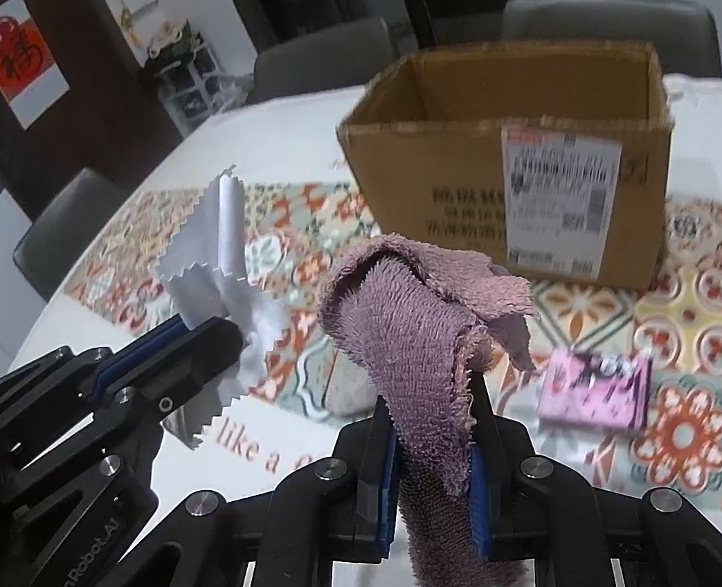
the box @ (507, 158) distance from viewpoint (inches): 9.5
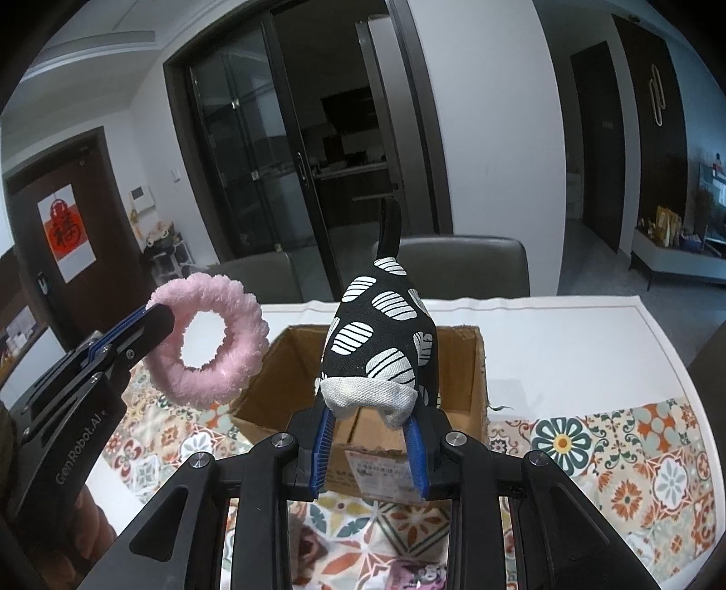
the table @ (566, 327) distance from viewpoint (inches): 16.6
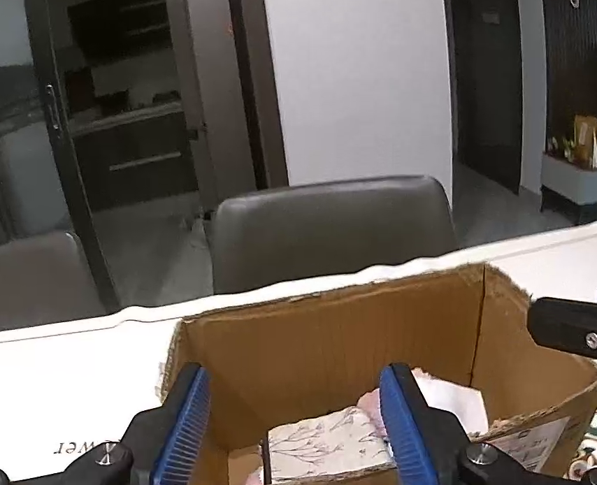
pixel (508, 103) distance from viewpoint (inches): 102.7
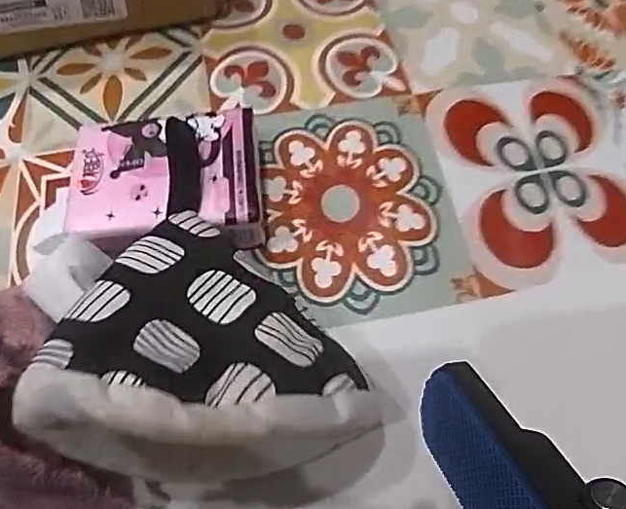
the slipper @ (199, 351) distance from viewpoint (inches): 5.8
